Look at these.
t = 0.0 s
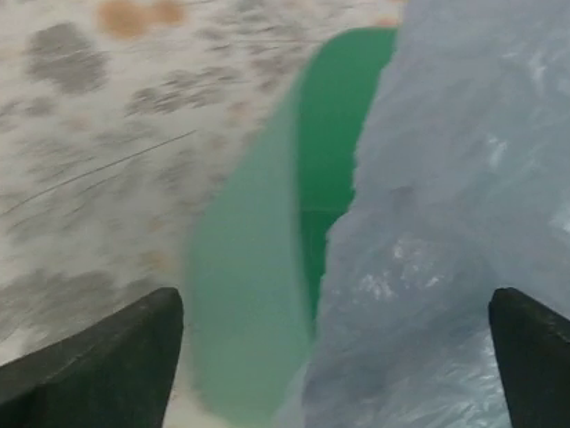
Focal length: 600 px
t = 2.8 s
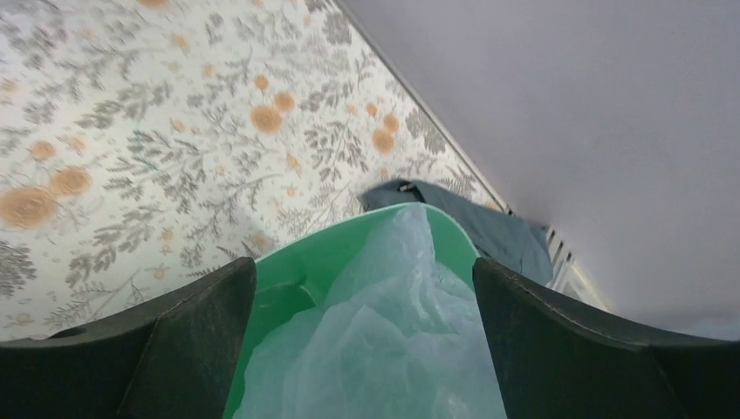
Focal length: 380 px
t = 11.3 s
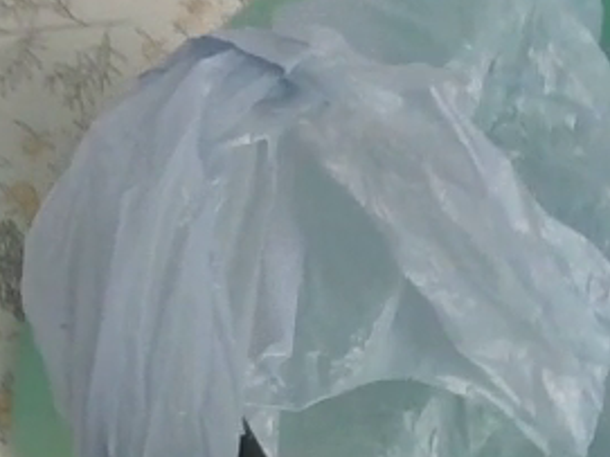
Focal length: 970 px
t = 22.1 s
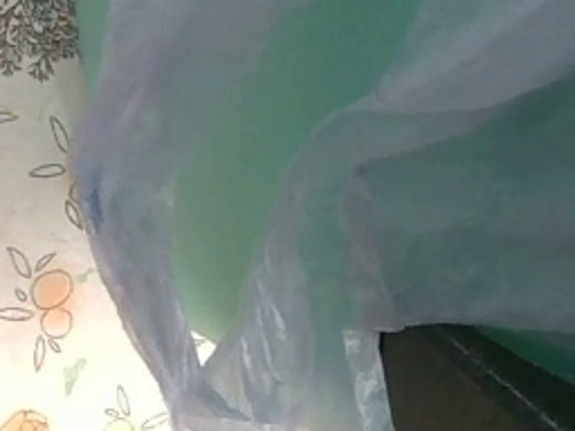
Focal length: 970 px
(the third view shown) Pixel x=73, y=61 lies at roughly 47.0 centimetres from the camera.
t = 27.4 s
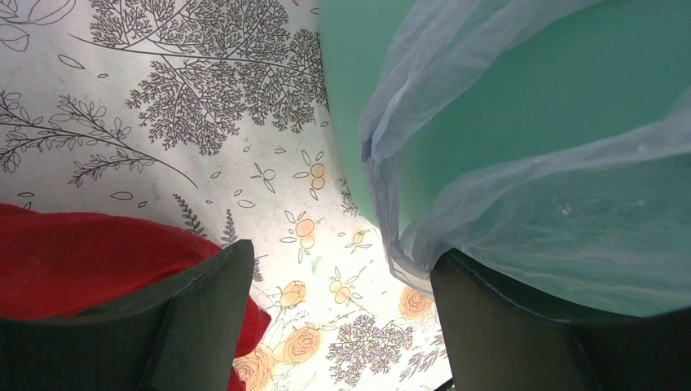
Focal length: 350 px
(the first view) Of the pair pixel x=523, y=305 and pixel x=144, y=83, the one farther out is pixel x=144, y=83.
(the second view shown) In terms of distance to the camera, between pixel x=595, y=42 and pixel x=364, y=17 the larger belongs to pixel x=364, y=17.
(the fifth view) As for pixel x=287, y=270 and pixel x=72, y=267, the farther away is pixel x=287, y=270.
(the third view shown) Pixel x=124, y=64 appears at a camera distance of 48.8 centimetres.
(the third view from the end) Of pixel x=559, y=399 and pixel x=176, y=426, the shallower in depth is pixel x=176, y=426.
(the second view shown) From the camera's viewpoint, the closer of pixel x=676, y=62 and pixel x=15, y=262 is pixel x=15, y=262.
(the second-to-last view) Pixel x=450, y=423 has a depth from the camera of 12.0 centimetres.
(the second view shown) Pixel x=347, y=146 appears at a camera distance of 54.6 centimetres.
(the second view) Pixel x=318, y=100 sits 53.9 centimetres from the camera.
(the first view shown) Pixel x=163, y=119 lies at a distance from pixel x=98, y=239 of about 11.1 centimetres.
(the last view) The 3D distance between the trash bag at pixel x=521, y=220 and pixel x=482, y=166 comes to 2.3 centimetres.
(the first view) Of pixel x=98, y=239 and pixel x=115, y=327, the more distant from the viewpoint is pixel x=98, y=239.
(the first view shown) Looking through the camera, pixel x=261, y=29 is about 55.0 centimetres away.
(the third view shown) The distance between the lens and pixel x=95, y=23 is 48.2 centimetres.
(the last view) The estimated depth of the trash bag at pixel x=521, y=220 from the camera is 12.1 centimetres.
